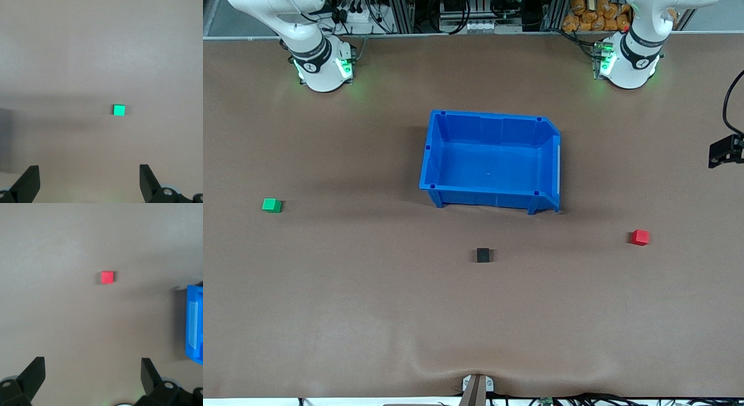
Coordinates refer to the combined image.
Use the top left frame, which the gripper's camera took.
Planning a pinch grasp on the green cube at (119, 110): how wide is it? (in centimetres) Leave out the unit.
3.9
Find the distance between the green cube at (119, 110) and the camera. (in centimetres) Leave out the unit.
58.9
